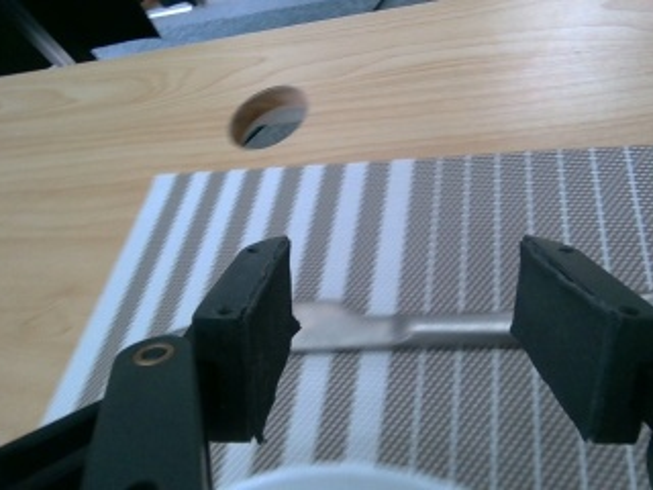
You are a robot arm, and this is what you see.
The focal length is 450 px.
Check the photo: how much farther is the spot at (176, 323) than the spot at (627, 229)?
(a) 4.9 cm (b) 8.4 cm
a
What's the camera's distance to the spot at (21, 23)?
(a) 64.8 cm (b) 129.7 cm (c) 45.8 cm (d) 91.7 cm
b
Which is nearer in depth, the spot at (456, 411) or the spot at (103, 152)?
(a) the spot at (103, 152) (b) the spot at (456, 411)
b
